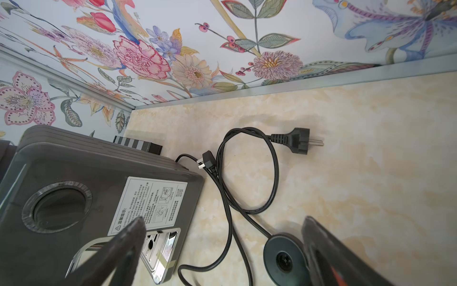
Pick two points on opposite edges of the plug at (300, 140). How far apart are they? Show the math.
Real size ≈ 7.9 cm
Edge pixels: (270, 136), (323, 143)
Size in pixels = √((323 - 270)² + (143 - 136)²) = 53 px
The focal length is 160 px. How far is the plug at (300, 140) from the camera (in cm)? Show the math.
Depth = focal length · real size / size in pixels = 160 · 7.9 / 53 = 23.8 cm
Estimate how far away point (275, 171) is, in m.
0.250
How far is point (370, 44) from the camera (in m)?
0.219
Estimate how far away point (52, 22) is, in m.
0.327
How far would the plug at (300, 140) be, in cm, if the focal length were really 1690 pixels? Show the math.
Depth = focal length · real size / size in pixels = 1690 · 7.9 / 53 = 251.9 cm
